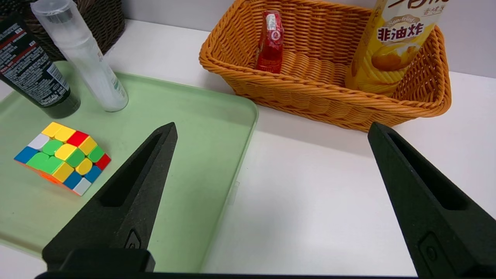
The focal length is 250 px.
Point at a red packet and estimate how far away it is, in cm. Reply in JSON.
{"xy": [269, 56], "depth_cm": 33.9}
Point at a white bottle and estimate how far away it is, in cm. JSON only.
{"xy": [57, 14], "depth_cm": 25.4}
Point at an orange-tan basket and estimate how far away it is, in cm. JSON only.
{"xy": [305, 92], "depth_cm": 28.2}
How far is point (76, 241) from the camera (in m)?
0.066
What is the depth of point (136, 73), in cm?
43.7
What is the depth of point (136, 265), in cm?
6.0
